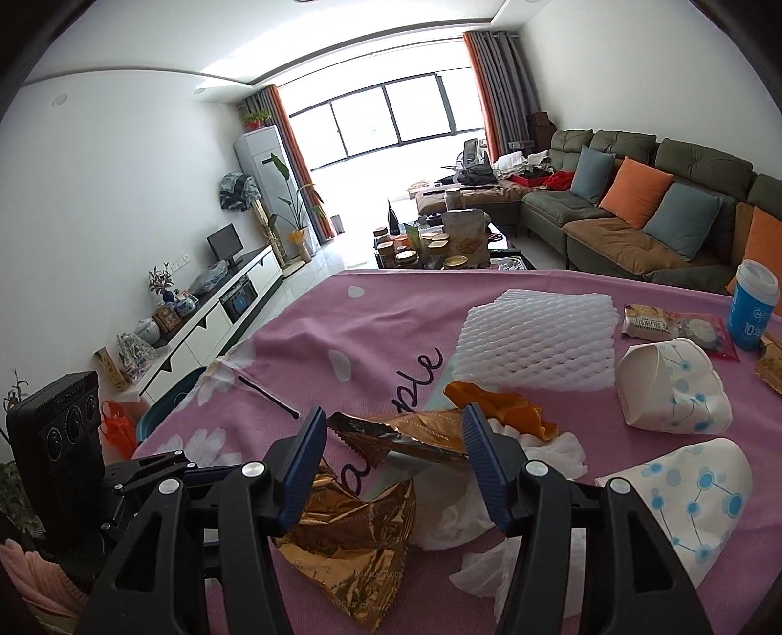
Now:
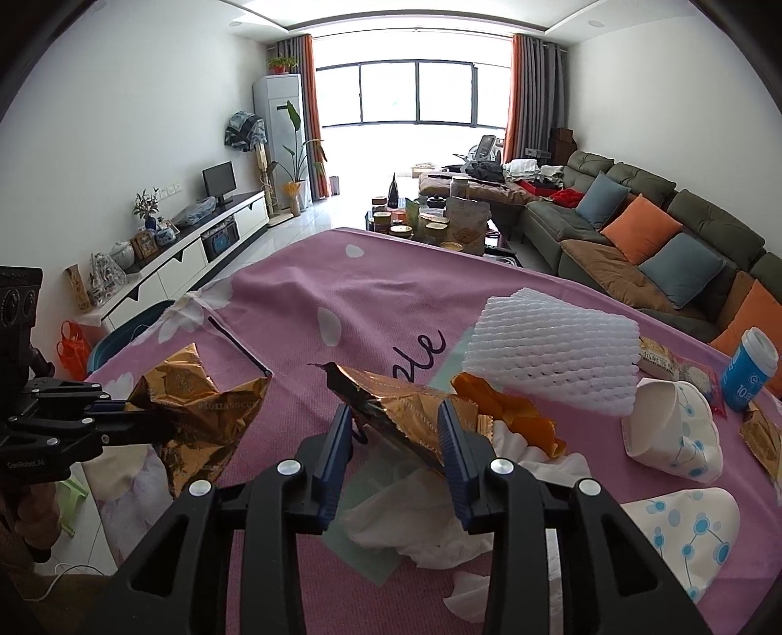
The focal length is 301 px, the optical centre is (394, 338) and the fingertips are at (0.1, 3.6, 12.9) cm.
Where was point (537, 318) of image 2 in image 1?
[511, 318]
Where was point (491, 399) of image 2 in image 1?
[484, 400]
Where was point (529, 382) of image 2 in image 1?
[511, 377]
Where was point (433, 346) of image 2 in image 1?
[432, 362]
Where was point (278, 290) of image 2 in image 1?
[293, 342]
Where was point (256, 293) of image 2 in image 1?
[275, 348]
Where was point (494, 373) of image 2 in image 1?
[480, 376]
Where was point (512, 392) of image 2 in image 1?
[502, 389]
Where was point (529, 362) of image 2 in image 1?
[508, 359]
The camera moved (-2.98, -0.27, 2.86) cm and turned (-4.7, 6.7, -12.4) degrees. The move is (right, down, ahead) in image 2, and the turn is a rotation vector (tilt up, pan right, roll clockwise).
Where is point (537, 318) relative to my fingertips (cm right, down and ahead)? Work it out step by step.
In image 1: (511, 318)
Lens distortion: too large to triangulate
Depth by eye ≈ 17.4 cm
Right of the camera ≈ 9.0 cm
Down from the camera ≈ -1.2 cm
From the fingertips = (right, down, depth) - fingertips = (9.0, -1.2, 17.4) - (0.1, 3.6, 12.9) = (8.9, -4.8, 4.5) cm
Would the fingertips close on that exact spot? no
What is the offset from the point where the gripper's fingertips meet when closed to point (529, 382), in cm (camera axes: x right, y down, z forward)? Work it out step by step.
In image 1: (511, 377)
Lens distortion: too large to triangulate
Depth by eye ≈ 15.6 cm
Right of the camera ≈ 7.6 cm
Down from the camera ≈ 2.5 cm
From the fingertips = (right, down, depth) - fingertips = (7.6, 2.5, 15.6) - (0.1, 3.6, 12.9) = (7.5, -1.1, 2.7) cm
Would the fingertips close on that exact spot? no
